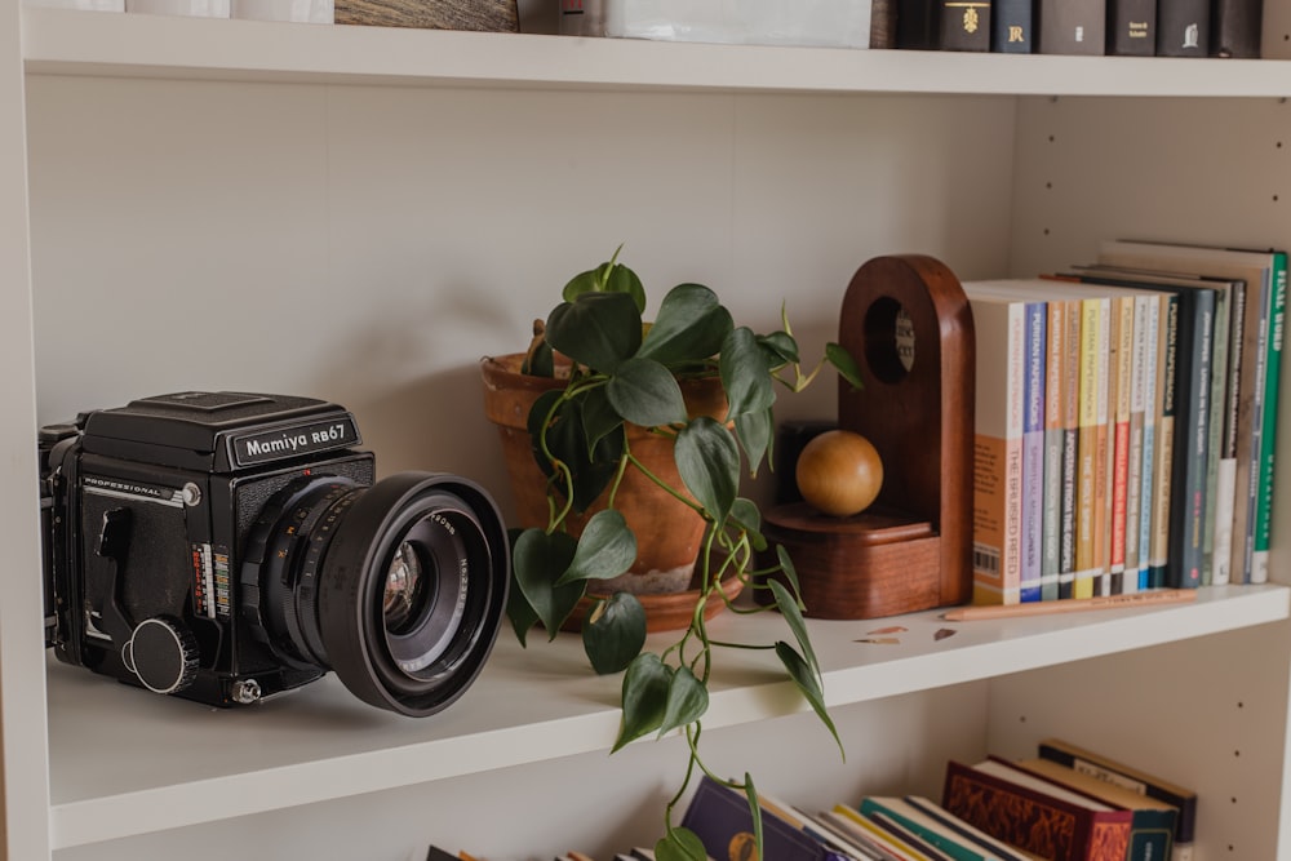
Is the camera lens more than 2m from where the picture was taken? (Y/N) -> N
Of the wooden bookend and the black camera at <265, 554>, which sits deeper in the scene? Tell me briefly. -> That's the wooden bookend.
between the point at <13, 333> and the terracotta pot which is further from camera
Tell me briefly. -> That would be the terracotta pot.
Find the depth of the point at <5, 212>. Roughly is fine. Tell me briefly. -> Its depth is about 1.1m.
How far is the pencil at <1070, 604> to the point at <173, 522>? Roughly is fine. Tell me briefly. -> approx 0.5m
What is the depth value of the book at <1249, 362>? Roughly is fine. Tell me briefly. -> Around 1.4m.
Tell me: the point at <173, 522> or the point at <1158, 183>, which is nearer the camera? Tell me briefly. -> Pretty sure it's the point at <173, 522>.
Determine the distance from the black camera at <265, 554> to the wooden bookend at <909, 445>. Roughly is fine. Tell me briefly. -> Around 0.4m, point to point.
